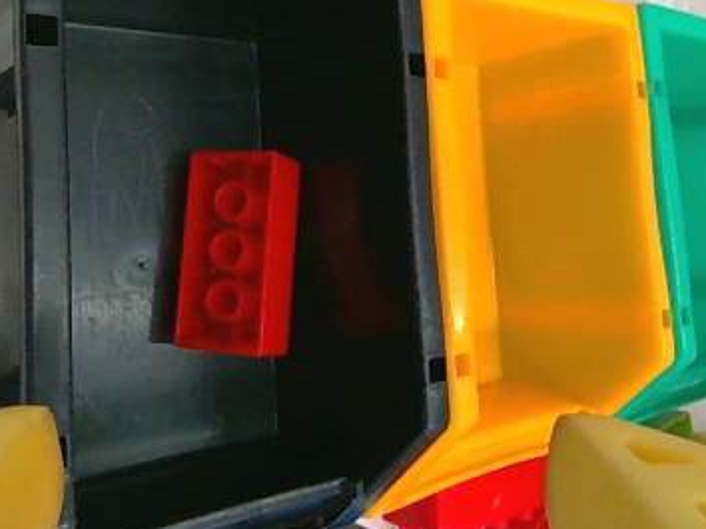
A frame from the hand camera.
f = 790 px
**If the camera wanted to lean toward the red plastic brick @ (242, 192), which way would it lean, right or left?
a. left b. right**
a

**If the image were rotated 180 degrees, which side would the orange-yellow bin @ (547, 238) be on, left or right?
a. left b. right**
a

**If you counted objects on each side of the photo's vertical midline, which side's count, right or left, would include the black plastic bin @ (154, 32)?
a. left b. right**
a

